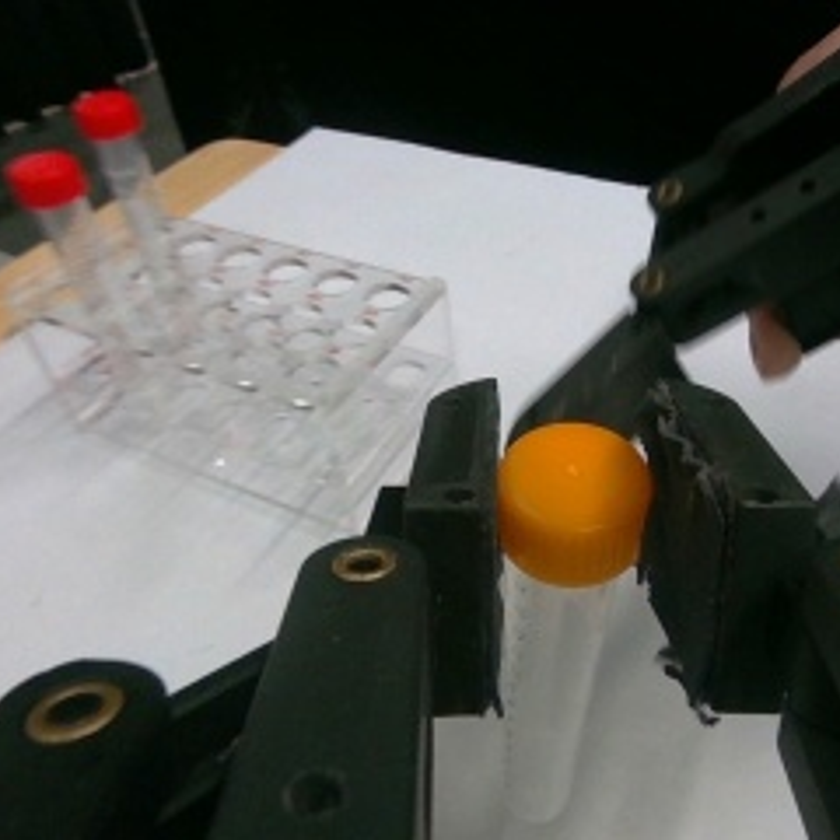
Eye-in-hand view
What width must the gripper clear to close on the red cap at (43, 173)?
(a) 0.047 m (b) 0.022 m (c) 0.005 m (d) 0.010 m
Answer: (b) 0.022 m
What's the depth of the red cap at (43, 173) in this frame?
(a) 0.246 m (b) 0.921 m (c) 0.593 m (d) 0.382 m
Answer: (a) 0.246 m
